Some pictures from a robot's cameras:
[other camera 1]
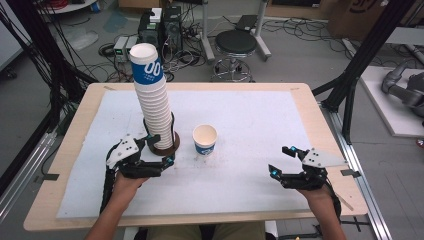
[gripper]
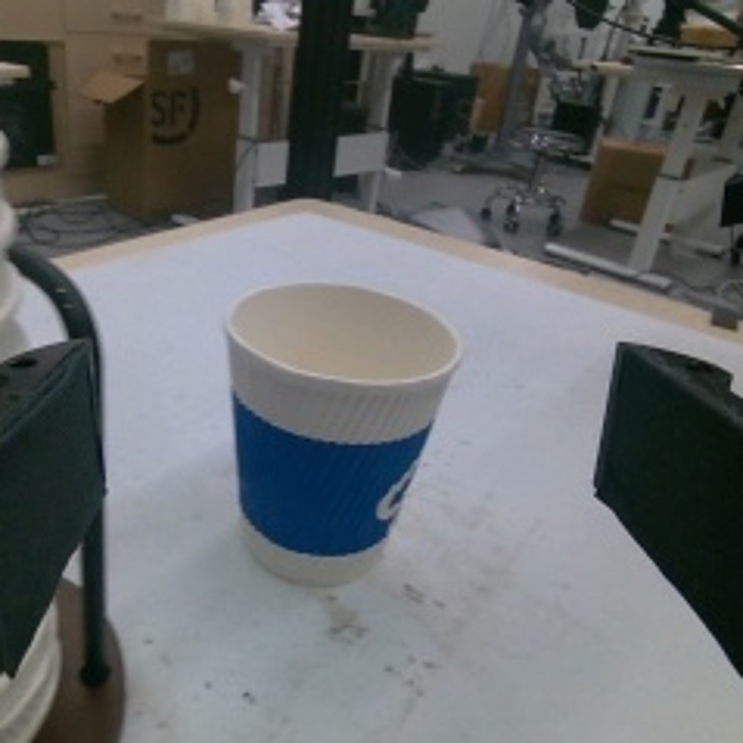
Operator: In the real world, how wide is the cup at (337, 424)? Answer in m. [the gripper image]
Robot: 0.065
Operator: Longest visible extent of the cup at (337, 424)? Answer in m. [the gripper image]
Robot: 0.106
